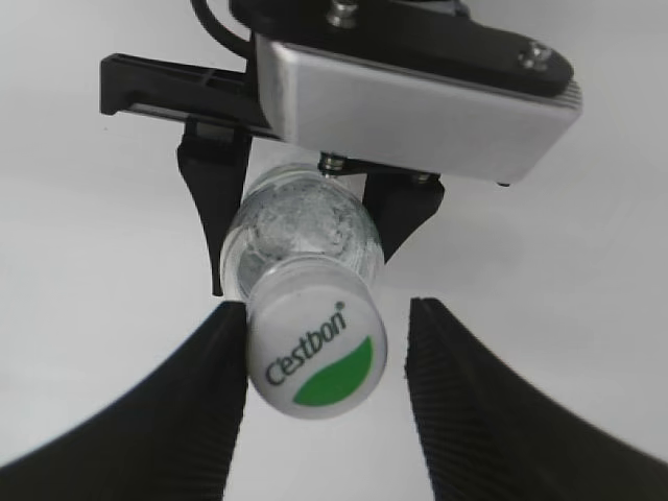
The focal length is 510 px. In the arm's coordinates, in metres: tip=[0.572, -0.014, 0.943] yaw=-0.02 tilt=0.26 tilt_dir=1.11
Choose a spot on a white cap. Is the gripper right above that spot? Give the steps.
White cap: pixel (316, 340)
Going straight down, the gripper lands at: (331, 339)
Error right in the picture ~ -0.004 m
Error up in the picture ~ 0.005 m
Picture right, in the arm's axes = (cos(yaw), sin(yaw)) = (cos(-0.02), sin(-0.02)) = (1.000, -0.020)
Picture up, in the arm's axes = (-sin(yaw), cos(yaw)) = (0.020, 1.000)
Move = error right * picture right + error up * picture up = -0.004 * (1.000, -0.020) + 0.005 * (0.020, 1.000) = (-0.004, 0.005) m
Goal = tip + move = (0.572, -0.014) + (-0.004, 0.005) = (0.568, -0.009) m
Length of the move = sqrt((-0.004)**2 + 0.005**2) = 0.006 m
Lined up (within 0.02 m)? 0.006 < 0.02, so yes
